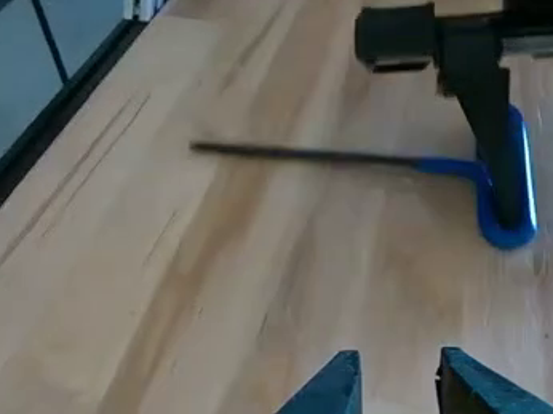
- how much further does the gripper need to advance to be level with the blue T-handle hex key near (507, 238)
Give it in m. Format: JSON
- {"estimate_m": 0.138}
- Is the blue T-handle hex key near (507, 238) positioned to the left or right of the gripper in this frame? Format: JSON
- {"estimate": "right"}
